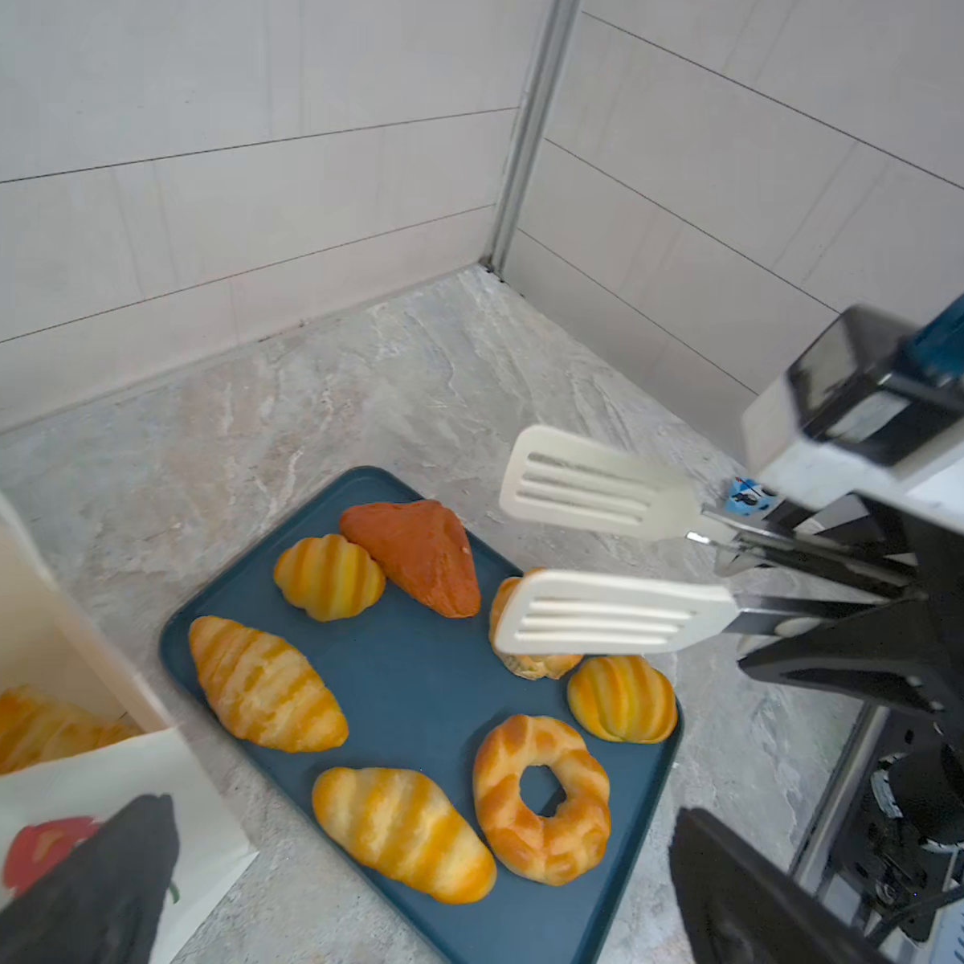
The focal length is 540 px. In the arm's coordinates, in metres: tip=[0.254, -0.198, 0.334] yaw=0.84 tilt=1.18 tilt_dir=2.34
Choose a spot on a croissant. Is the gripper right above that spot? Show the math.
Croissant: pixel (272, 700)
Going straight down, the gripper lands at: (335, 956)
Error right in the image ≈ -0.059 m
Error up in the image ≈ 0.131 m
Image right, in the arm's axes = (cos(yaw), sin(yaw)) = (cos(0.84), sin(0.84)) = (0.667, 0.745)
Image up, in the arm's axes = (-sin(yaw), cos(yaw)) = (-0.745, 0.667)
Move = error right * image right + error up * image up = -0.059 * (0.667, 0.745) + 0.131 * (-0.745, 0.667) = (-0.137, 0.043) m
Target = tip + move = (0.254, -0.198) + (-0.137, 0.043) = (0.117, -0.155) m
Length of the move = sqrt((-0.137)^2 + 0.043^2) = 0.144 m
Lined up (within 0.02 m)? 0.144 >= 0.02, so no
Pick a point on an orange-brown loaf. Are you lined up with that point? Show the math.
Orange-brown loaf: pixel (551, 848)
Going straight down, the gripper lands at: (335, 956)
Error right in the image ≈ 0.142 m
Error up in the image ≈ 0.053 m
Image right, in the arm's axes = (cos(yaw), sin(yaw)) = (cos(0.84), sin(0.84)) = (0.667, 0.745)
Image up, in the arm's axes = (-sin(yaw), cos(yaw)) = (-0.745, 0.667)
Move = error right * image right + error up * image up = 0.142 * (0.667, 0.745) + 0.053 * (-0.745, 0.667) = (0.055, 0.141) m
Target = tip + move = (0.254, -0.198) + (0.055, 0.141) = (0.309, -0.057) m
Length of the move = sqrt(0.055^2 + 0.141^2) = 0.151 m
Lined up (within 0.02 m)? 0.151 >= 0.02, so no
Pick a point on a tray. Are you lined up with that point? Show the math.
Tray: pixel (412, 671)
Going straight down, the gripper lands at: (335, 956)
Error right in the image ≈ 0.046 m
Error up in the image ≈ 0.176 m
Image right, in the arm's axes = (cos(yaw), sin(yaw)) = (cos(0.84), sin(0.84)) = (0.667, 0.745)
Image up, in the arm's axes = (-sin(yaw), cos(yaw)) = (-0.745, 0.667)
Move = error right * image right + error up * image up = 0.046 * (0.667, 0.745) + 0.176 * (-0.745, 0.667) = (-0.100, 0.152) m
Target = tip + move = (0.254, -0.198) + (-0.100, 0.152) = (0.154, -0.046) m
Length of the move = sqrt((-0.100)^2 + 0.152^2) = 0.182 m
Lined up (within 0.02 m)? 0.182 >= 0.02, so no
